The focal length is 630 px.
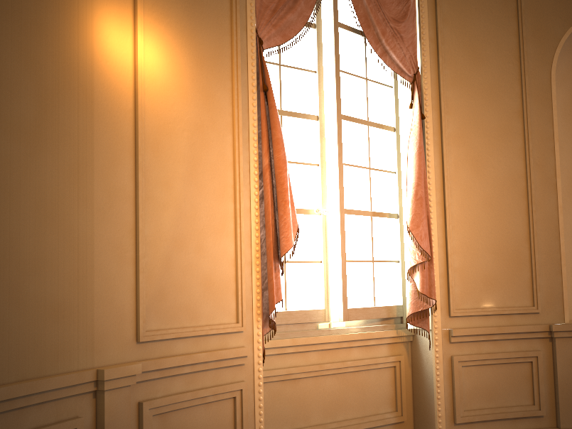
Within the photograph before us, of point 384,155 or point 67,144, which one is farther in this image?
point 384,155

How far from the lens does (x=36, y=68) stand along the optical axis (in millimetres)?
2489

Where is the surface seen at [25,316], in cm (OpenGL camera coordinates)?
(-95, -37, -234)

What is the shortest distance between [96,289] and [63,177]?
0.48 meters

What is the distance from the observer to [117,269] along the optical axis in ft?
9.13

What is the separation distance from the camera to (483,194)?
4369 millimetres

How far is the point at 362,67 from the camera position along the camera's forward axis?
4.32 metres

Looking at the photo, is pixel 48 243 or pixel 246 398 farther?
pixel 246 398

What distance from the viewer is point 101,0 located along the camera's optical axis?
284 centimetres

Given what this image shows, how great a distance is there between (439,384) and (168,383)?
1.96m

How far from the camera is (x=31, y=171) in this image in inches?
95.3

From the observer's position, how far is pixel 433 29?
4412mm

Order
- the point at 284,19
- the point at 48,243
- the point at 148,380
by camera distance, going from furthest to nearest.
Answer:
the point at 284,19 > the point at 148,380 > the point at 48,243

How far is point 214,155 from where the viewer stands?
3.35 metres

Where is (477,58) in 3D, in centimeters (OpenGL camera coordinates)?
(136, 111, -448)

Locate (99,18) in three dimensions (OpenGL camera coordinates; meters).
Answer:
(-0.81, 0.85, -2.82)

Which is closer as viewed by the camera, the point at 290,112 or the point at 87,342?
the point at 87,342

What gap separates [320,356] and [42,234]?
6.81ft

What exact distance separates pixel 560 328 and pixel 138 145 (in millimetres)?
3096

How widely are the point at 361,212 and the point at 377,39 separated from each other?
116cm

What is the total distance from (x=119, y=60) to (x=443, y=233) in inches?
94.6

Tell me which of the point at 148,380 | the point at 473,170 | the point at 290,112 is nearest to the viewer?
the point at 148,380

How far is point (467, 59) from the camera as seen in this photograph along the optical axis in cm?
446
